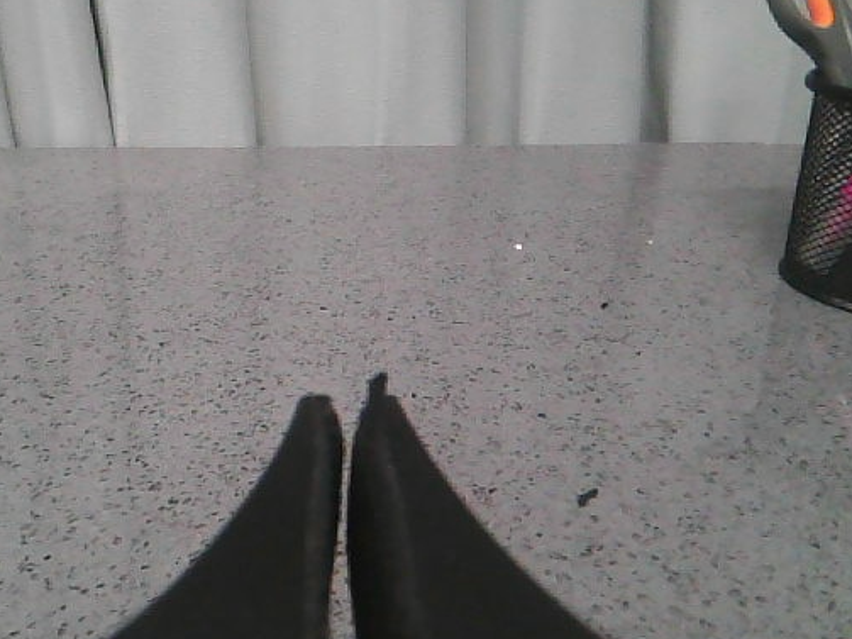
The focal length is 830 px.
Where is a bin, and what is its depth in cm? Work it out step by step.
Location: (842, 192)
Edge pixels: (834, 85), (834, 305)
Span in the image = 305 - 85 = 220 px
Actual span ≈ 9.6 cm
Distance from the camera = focal length * actual span / span in the image = 830 * 9.6 / 220 = 36.2 cm
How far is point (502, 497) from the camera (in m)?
0.253
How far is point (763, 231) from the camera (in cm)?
45.9
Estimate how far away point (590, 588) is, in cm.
22.0
